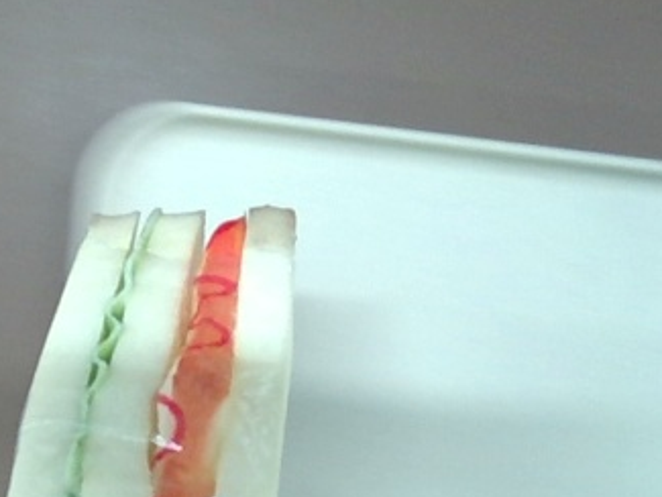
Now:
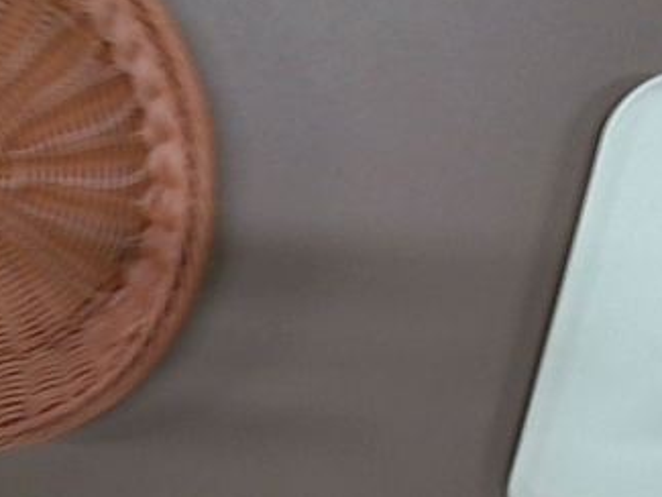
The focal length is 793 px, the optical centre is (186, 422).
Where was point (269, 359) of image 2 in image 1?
out of view
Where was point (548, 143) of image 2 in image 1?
[22, 204]
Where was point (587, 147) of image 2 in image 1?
[74, 210]
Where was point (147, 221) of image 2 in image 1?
out of view
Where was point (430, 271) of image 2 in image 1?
out of view
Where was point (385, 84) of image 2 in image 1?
out of view
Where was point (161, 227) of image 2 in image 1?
out of view
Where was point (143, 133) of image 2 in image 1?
out of view
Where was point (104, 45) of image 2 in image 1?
out of view
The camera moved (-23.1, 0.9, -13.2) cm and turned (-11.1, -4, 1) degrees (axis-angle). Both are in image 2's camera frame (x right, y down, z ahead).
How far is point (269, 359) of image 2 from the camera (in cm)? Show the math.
Same point in image 1: out of view, so can't triangulate
Estimated depth ≈ 47.0 cm
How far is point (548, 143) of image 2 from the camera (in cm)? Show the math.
Same point in image 1: (22, 204)
Lens distortion: small
With the camera's turn undone = (22, 204) rotated by (11.1, 4, -1) degrees = (64, 34)
Parallax in x = 64 − 548 = -484 px
Pixels from centre = 64 − 186 = -122 px
Depth = (focal length × move right − pixels from centre × move ahead) / parallax = (793 × (-23.1) − (-122) × (-13.2)) / (-484) = (-18318.3 − 1610.4) / (-484) = -19928.7 / (-484) = 41.2 cm
